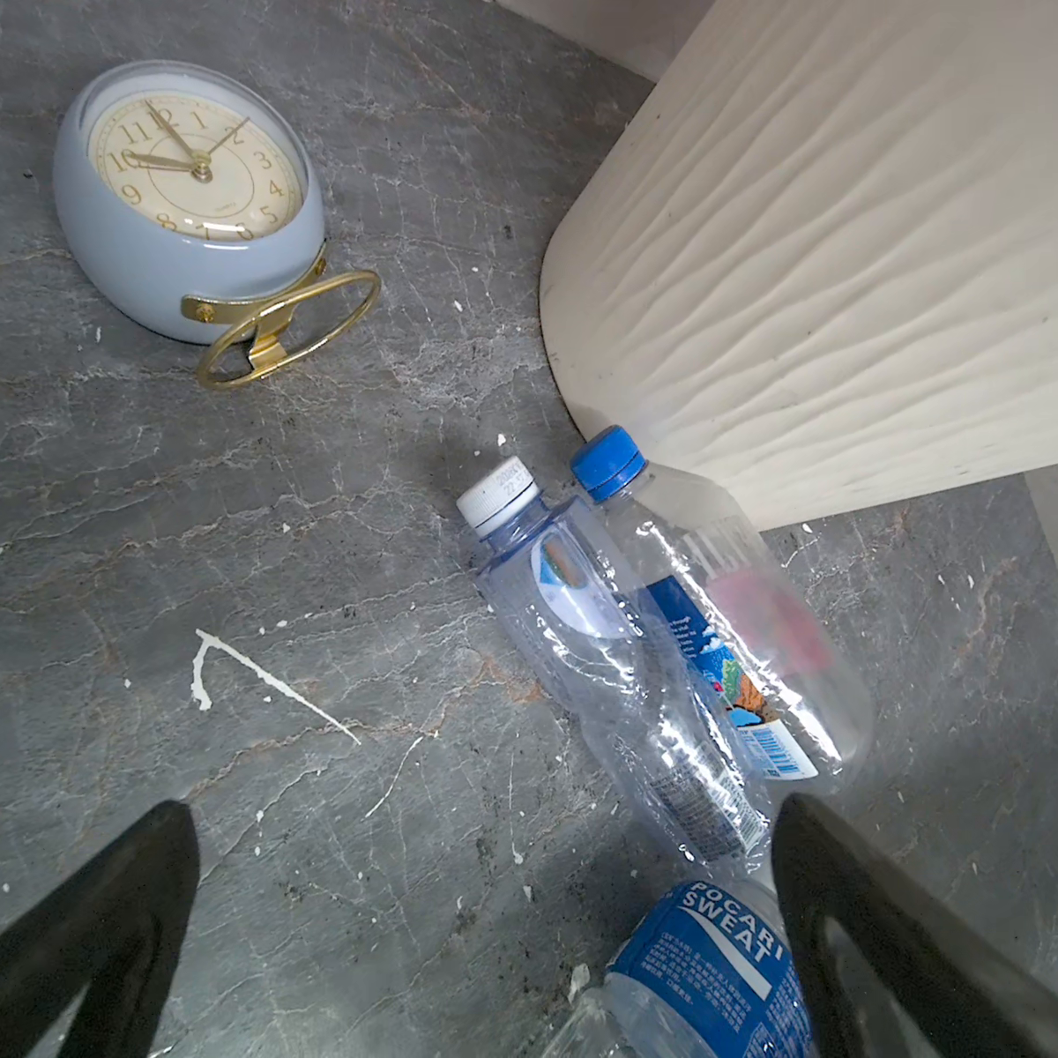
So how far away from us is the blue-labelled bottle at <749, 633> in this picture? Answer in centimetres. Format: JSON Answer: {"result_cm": 25.3}
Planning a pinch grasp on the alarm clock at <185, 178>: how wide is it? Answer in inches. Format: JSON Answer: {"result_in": 3.4}
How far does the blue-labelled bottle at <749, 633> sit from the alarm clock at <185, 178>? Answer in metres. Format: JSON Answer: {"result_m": 0.268}
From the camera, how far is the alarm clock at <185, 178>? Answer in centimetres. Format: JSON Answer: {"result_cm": 19.8}
